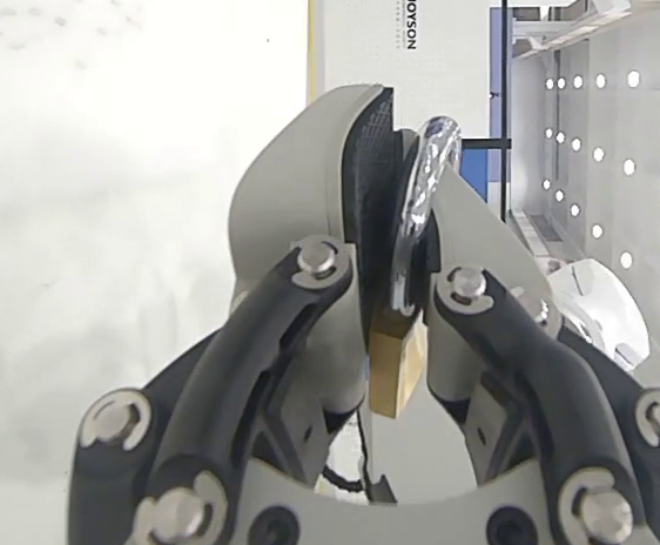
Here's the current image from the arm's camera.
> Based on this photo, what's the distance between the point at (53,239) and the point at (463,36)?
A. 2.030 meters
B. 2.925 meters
B.
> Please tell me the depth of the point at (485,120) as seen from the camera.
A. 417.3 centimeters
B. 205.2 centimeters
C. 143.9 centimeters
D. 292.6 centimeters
D.
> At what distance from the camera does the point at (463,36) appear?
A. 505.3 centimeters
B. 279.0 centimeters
B.
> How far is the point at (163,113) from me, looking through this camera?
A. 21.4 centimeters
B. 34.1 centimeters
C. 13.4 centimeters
B.
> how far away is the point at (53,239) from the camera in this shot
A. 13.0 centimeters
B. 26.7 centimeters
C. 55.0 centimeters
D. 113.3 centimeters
B.
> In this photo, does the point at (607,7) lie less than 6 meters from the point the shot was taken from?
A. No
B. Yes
A.
